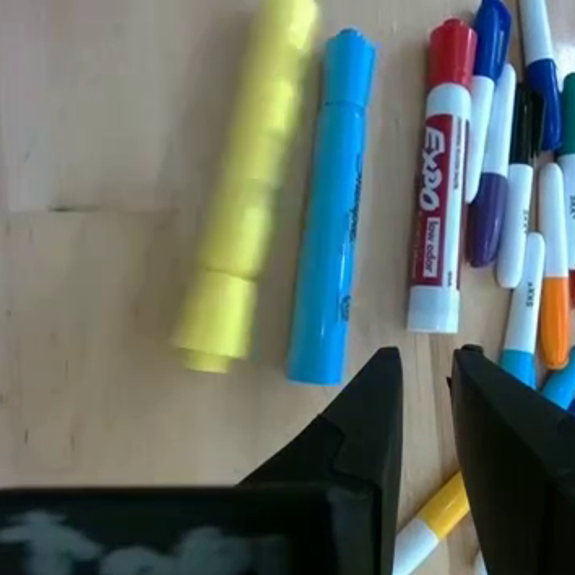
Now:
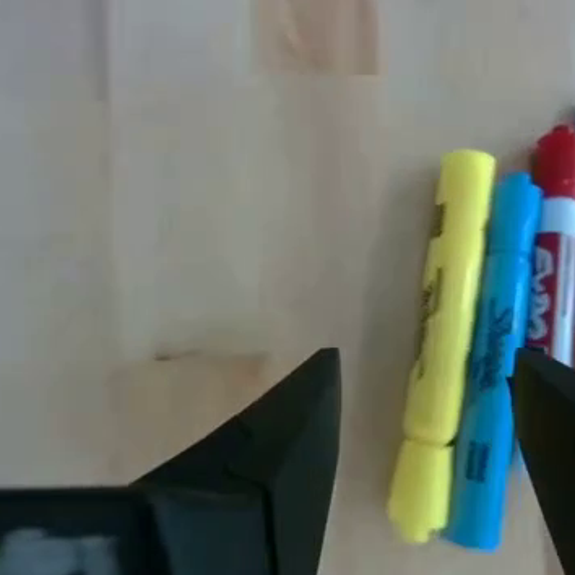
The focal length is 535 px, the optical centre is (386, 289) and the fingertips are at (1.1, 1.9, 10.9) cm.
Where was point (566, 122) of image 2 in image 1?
[457, 17]
